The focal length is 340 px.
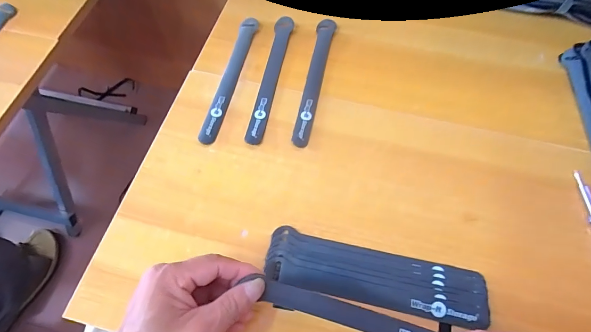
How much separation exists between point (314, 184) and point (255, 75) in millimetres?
164

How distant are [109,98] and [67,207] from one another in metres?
0.404

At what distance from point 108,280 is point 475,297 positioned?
336 millimetres

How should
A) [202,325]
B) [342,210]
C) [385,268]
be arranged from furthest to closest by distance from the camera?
[342,210] > [385,268] > [202,325]

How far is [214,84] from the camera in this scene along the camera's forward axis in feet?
1.381

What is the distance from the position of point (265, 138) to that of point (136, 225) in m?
0.163

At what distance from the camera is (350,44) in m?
0.458

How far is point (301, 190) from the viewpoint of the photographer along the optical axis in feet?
1.203

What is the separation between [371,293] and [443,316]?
0.063m

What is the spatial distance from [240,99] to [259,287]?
230 mm

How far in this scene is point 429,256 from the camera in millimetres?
326

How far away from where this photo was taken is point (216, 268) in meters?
0.260

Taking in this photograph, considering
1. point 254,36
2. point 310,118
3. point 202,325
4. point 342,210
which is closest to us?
point 202,325

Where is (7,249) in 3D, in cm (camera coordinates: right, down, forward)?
(-37.0, 10.8, 43.4)

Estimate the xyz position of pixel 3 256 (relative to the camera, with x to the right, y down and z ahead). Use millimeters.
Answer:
(-372, 116, 430)

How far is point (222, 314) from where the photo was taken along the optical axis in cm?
24.8

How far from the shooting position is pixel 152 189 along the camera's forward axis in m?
0.357

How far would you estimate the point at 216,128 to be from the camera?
0.391 m

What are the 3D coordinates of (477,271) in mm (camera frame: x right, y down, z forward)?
(169, 98, 314)

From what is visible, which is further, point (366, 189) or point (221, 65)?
point (221, 65)

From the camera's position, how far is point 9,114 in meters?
0.413

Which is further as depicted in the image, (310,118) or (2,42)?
(2,42)
